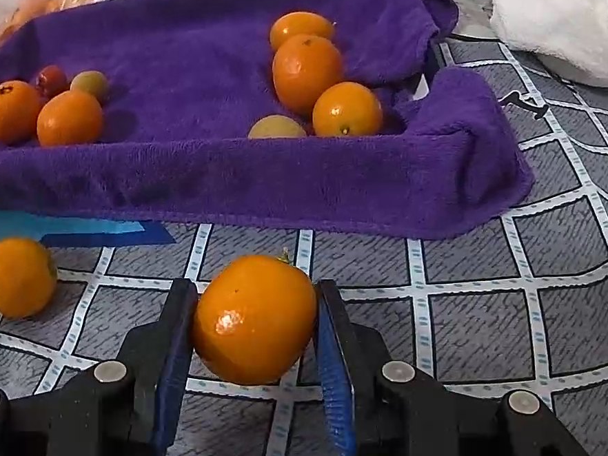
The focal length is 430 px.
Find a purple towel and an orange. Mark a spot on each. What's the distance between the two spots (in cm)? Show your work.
Purple towel: pixel (185, 58), depth ≈ 28.6 cm
Orange: pixel (254, 316), depth ≈ 9.8 cm
Offset in the image plane ≈ 12.9 cm
Depth offset = 28.6 − 9.8 = 18.8 cm
Distance = √(offset in the image plane² + depth offset²) = √(12.9² + 18.8²) = 22.8 cm
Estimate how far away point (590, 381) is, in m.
0.09
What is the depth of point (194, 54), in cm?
28.8
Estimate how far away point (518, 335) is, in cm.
11.6
